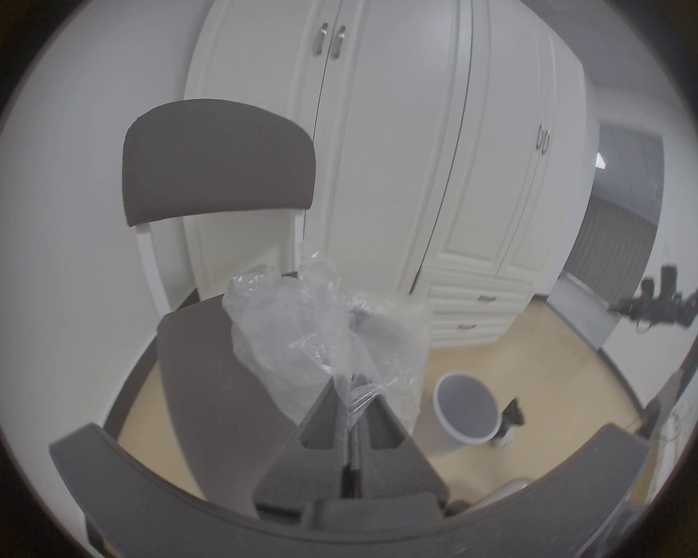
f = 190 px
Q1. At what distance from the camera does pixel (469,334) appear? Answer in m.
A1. 0.879

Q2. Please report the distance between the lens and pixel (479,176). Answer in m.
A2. 0.479

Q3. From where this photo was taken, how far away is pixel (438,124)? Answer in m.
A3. 0.399

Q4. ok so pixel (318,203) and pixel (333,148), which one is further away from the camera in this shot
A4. pixel (318,203)

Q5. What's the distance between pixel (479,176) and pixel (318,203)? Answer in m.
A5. 0.518

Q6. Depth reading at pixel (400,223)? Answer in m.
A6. 0.548

